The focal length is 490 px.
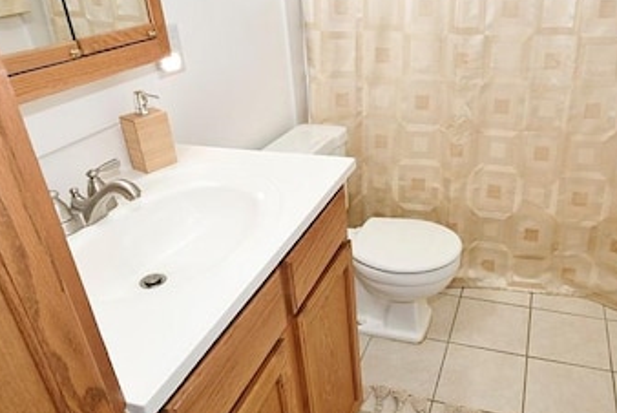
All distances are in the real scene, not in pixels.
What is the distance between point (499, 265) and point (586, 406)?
71 centimetres

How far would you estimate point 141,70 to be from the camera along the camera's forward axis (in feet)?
4.51

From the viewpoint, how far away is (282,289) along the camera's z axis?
0.97 meters

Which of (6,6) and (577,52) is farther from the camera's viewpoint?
(577,52)

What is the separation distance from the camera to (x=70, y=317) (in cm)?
50

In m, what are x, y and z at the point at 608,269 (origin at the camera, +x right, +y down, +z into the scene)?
(1.26, 0.26, 1.85)

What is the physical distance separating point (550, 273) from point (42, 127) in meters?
1.86

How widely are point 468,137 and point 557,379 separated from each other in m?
0.97

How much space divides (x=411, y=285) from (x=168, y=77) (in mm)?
984

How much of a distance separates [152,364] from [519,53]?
1.57 meters

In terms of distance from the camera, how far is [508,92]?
175cm

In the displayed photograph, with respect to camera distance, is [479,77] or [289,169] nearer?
[289,169]

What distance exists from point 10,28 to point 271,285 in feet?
2.30

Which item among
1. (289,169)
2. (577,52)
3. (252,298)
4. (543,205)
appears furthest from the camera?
(543,205)

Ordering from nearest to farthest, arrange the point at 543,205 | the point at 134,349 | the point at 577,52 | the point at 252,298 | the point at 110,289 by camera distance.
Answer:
1. the point at 134,349
2. the point at 252,298
3. the point at 110,289
4. the point at 577,52
5. the point at 543,205

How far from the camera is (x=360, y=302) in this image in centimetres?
202

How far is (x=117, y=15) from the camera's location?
4.24ft

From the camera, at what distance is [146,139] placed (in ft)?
4.22

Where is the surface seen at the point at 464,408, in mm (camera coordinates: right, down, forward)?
(532, 684, 1583)

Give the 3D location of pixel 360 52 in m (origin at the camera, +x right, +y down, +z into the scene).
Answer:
(0.22, -0.60, 1.92)

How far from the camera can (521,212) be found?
6.31ft

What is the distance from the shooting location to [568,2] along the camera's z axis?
1.53 m
